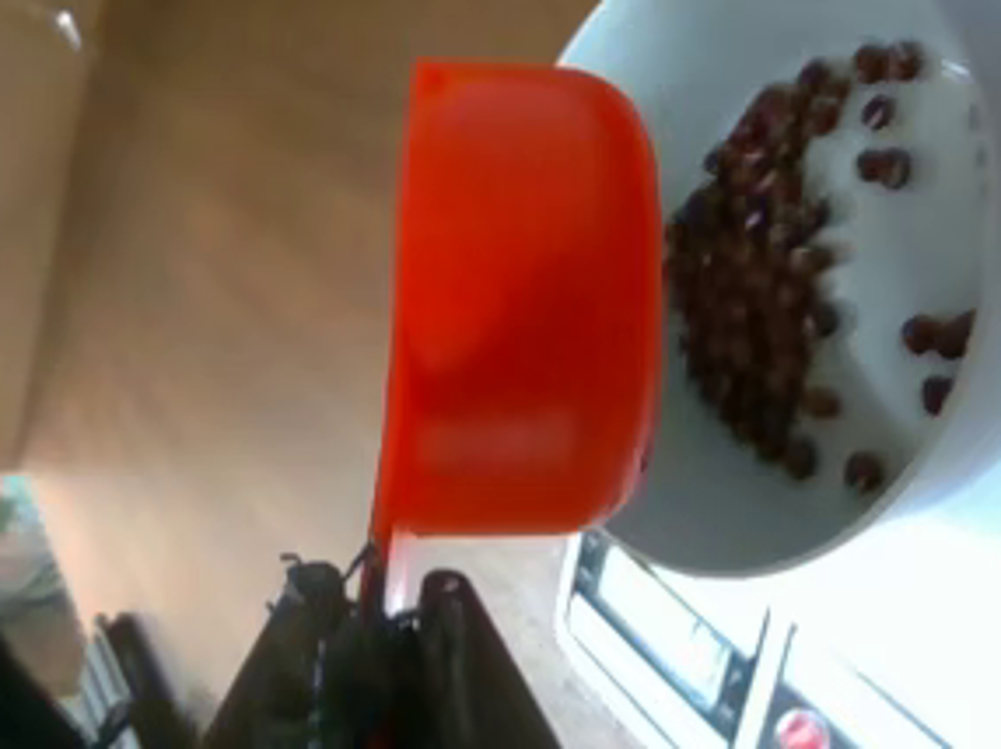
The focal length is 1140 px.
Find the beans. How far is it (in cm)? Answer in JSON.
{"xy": [778, 281], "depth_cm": 24.1}
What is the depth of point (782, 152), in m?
0.246
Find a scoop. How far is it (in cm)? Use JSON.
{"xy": [516, 299], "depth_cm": 9.8}
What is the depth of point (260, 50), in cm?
64.0
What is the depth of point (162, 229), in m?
0.745
